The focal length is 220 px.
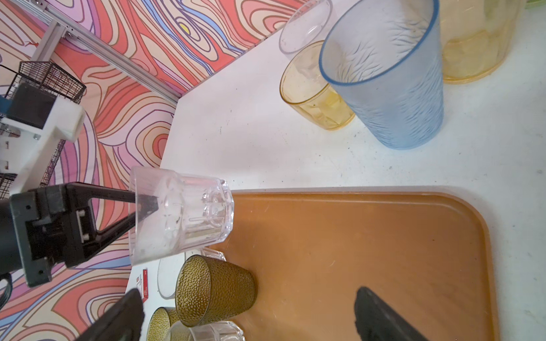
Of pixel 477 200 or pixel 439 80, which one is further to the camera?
pixel 477 200

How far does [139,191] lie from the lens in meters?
0.17

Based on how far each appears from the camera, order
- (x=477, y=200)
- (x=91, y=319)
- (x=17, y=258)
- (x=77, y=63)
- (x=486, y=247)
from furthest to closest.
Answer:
(x=77, y=63)
(x=91, y=319)
(x=477, y=200)
(x=486, y=247)
(x=17, y=258)

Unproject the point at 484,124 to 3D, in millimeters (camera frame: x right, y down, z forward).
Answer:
(202, -41, 244)

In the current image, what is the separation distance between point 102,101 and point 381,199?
793 millimetres

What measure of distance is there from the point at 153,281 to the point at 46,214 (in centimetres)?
43.9

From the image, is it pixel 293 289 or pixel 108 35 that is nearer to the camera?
pixel 293 289

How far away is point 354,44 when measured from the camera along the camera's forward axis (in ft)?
0.75

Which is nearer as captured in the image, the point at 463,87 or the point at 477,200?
the point at 477,200

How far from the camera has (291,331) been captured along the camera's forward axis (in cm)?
27.8

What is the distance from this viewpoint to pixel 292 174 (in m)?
0.36

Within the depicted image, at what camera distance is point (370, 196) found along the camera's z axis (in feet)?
0.91

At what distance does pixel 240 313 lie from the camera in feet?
0.99

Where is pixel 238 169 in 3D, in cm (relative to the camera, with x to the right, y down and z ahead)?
(-7.3, -0.2, 44.7)

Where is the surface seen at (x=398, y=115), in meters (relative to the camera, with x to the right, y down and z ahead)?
(0.108, -0.045, 0.211)

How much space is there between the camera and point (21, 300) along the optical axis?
0.46 metres

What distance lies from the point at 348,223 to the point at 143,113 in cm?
75.6

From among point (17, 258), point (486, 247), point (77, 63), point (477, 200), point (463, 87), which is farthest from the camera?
point (77, 63)

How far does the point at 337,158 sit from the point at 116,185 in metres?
0.67

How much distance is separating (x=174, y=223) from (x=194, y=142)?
1.511 feet

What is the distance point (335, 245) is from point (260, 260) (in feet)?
0.39

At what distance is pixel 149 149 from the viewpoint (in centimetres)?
73.8

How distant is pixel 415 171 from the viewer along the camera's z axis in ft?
0.87
